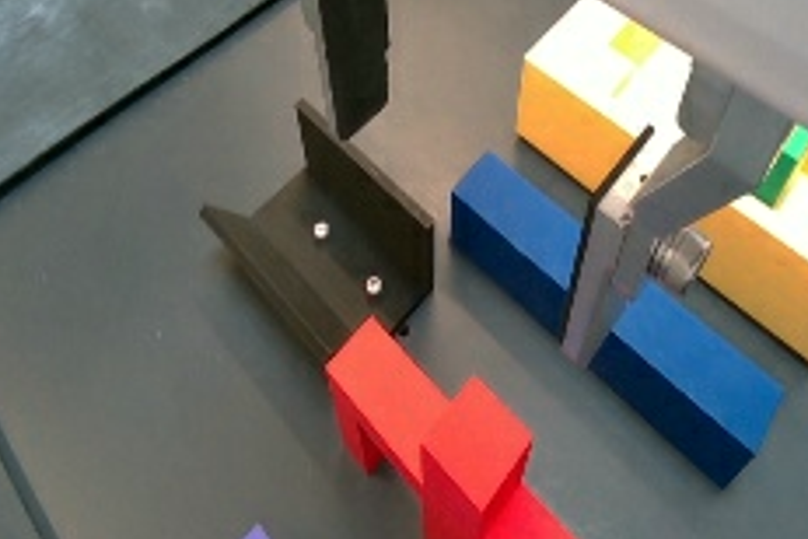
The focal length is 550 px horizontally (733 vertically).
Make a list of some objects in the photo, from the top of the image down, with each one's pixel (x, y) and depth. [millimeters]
1. blue rectangular block: [501, 222], 329 mm
2. black metal bracket: [341, 243], 361 mm
3. red block: [383, 400], 245 mm
4. blue rectangular block: [718, 407], 277 mm

